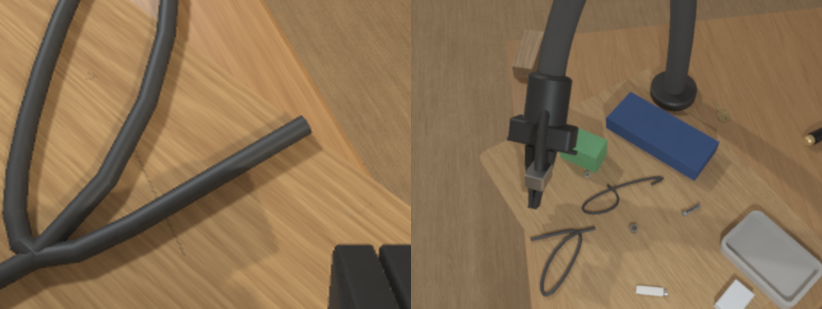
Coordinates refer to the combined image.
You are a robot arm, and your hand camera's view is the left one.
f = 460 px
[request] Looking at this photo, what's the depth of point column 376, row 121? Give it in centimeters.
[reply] The depth is 101.0 centimeters.
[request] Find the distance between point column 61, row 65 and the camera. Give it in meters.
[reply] 0.140 meters.
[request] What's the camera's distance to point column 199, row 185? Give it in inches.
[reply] I'd say 4.6 inches.
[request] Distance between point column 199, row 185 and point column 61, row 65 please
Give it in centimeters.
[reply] I'd say 5.8 centimeters.
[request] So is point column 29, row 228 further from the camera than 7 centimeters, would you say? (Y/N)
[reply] Y
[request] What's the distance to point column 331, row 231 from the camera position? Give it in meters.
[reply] About 0.116 meters.
